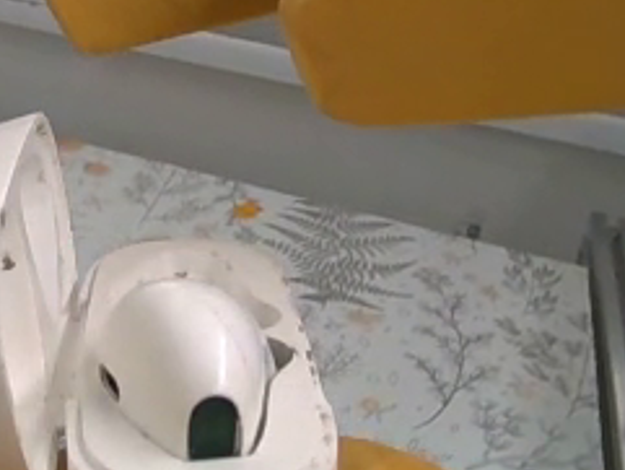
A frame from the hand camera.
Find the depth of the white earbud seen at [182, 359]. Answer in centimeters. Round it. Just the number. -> 7
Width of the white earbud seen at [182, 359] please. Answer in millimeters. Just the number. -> 13
